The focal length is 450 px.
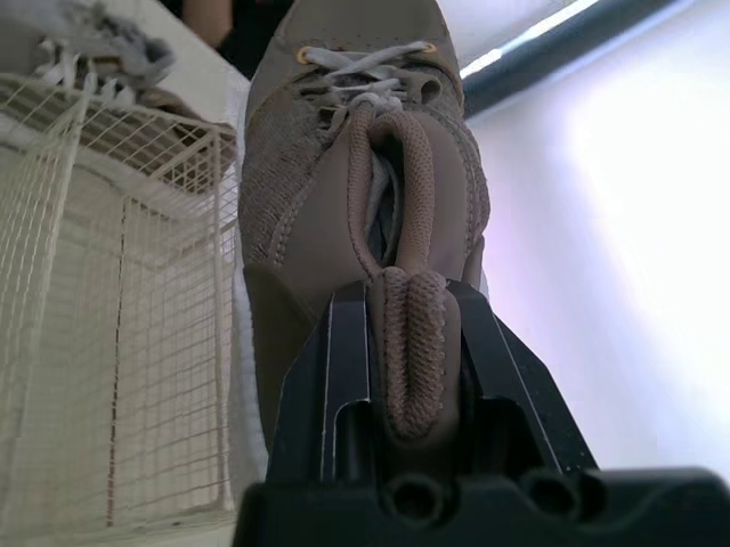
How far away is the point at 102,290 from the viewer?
390 mm

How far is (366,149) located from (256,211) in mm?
34

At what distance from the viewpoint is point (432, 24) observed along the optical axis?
16.8 cm

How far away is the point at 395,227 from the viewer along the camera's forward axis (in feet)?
0.333

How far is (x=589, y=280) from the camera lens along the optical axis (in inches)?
34.45

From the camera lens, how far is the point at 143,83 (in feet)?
1.387

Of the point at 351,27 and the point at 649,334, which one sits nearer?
the point at 351,27

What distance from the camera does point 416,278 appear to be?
0.245 ft

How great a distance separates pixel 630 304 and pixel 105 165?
0.859 m

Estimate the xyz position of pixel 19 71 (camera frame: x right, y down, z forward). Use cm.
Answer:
(-27.1, -15.7, 34.6)

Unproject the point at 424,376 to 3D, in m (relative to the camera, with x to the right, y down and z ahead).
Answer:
(0.008, 0.015, 0.066)

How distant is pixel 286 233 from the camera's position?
0.107 meters

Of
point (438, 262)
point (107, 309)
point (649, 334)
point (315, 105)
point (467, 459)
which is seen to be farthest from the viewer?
point (649, 334)

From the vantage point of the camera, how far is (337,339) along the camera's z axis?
68 mm

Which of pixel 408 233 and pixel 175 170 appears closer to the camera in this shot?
pixel 408 233

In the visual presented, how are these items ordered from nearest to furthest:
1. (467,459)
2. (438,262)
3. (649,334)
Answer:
(467,459) < (438,262) < (649,334)

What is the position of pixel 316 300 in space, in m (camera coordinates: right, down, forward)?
(-0.011, 0.006, 0.098)

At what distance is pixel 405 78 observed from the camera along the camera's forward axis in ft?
0.453

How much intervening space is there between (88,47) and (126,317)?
0.270 m

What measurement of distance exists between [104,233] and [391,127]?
0.393 metres

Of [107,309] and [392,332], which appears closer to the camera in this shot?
[392,332]

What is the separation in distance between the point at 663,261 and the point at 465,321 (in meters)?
0.915

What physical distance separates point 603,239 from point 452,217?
0.899 metres
